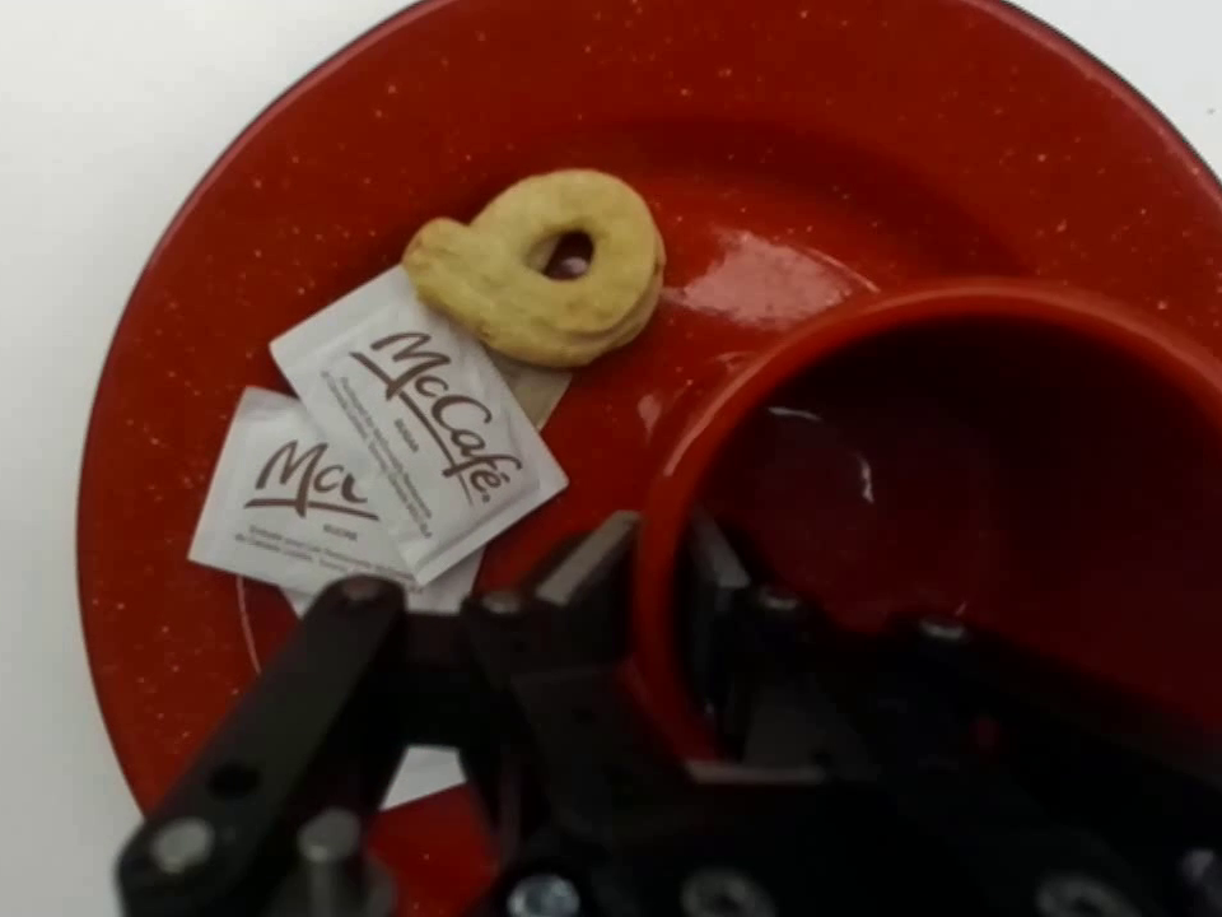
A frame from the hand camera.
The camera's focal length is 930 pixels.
required jaw opening for the pale tan looped biscuit: 4.7 cm
